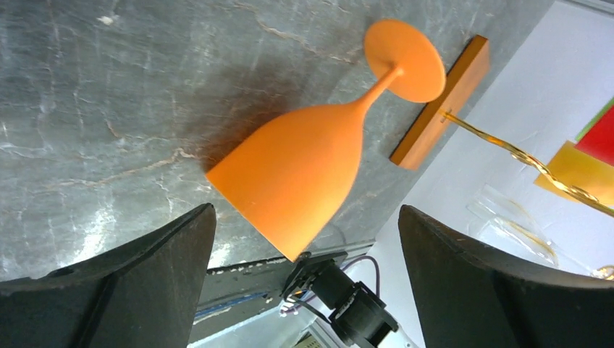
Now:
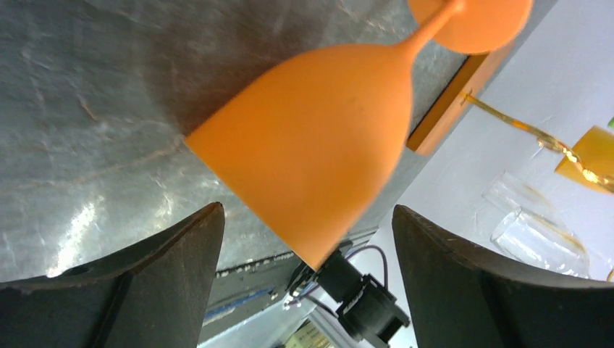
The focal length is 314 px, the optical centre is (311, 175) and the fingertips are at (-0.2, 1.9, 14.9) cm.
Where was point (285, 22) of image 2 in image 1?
[261, 62]
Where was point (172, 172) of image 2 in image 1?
[172, 177]
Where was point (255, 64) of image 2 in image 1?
[237, 93]
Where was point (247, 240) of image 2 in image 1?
[239, 241]
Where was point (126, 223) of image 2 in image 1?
[135, 218]
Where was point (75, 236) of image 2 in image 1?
[97, 226]
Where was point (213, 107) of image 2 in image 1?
[205, 128]
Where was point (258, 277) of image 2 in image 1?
[252, 279]
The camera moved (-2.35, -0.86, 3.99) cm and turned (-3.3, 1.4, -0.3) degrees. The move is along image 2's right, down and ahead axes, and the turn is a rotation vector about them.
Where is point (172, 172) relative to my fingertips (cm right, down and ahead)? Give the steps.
In image 1: (172, 177)
Lens distortion: small
Without the rotation = (172, 177) rotated by (3.3, -1.4, 0.3) degrees = (163, 158)
Parallax in y = 158 - 172 = -14 px
Pixels from centre = 158 - 175 = -17 px
Depth = (focal length * move down - pixels from centre * move ahead) / parallax = (314 * (-0.86) - (-17) * 3.99) / (-14) = (-270.04 - (-67.83)) / (-14) = -202.21 / (-14) = 14.4 cm
Right of the camera = (x - centre x) * depth / focal length = (172 - 311) * 14.4 / 314 = -6.4 cm
Down from the camera = (y - centre y) * depth / focal length = (172 - 175) * 14.4 / 314 = -0.1 cm
From the fingertips = (right, down, depth) - fingertips = (-6.4, -0.1, 14.4) - (-0.2, 1.9, 14.9) = (-6.2, -2.0, -0.5) cm
If I closed now, would that point be between the fingertips? no
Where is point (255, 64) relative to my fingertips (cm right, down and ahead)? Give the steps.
In image 1: (237, 93)
Lens distortion: small
Without the rotation = (237, 93) rotated by (3.3, -1.4, 0.3) degrees = (228, 72)
Parallax in x = 228 - 255 = -27 px
Pixels from centre = 228 - 311 = -83 px
Depth = (focal length * move right - pixels from centre * move ahead) / parallax = (314 * (-2.35) - (-83) * 3.99) / (-27) = (-737.9 - (-331.17)) / (-27) = -406.73 / (-27) = 15.1 cm
Right of the camera = (x - centre x) * depth / focal length = (255 - 311) * 15.1 / 314 = -2.7 cm
Down from the camera = (y - centre y) * depth / focal length = (64 - 175) * 15.1 / 314 = -5.3 cm
From the fingertips = (right, down, depth) - fingertips = (-2.7, -5.3, 15.1) - (-0.2, 1.9, 14.9) = (-2.5, -7.2, 0.2) cm
If I closed now, would that point be between the fingertips? no
